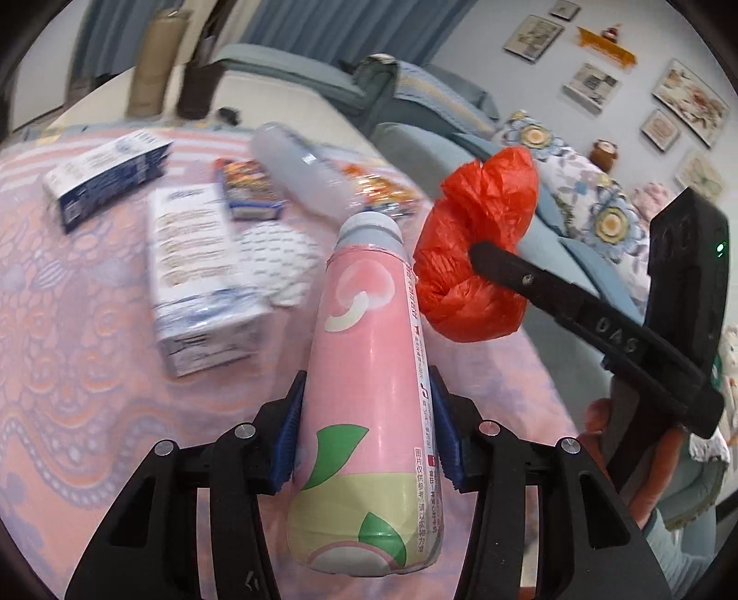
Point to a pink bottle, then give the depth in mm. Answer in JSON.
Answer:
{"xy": [369, 415], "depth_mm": 79}

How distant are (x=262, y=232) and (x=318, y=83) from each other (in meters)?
1.080

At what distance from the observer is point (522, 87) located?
1.215 m

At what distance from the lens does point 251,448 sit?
6.8cm

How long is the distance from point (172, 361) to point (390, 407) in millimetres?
110

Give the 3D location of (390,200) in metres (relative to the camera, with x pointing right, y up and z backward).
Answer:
(0.025, 0.121, -0.312)

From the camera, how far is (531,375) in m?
0.289

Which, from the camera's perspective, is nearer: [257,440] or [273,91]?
[257,440]

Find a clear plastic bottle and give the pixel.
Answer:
[305,175]

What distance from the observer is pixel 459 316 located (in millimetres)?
139

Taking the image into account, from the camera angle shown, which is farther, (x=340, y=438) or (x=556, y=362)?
(x=556, y=362)

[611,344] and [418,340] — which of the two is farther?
[418,340]

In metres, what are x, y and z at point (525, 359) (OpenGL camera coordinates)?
(0.188, -0.065, -0.301)

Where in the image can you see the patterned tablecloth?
[68, 369]

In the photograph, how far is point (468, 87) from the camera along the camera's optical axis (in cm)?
139.1

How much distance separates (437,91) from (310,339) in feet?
4.061

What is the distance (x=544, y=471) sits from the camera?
5.8 cm

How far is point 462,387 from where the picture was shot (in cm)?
22.4

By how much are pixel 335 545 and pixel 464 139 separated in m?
1.362

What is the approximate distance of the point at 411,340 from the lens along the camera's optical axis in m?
0.104
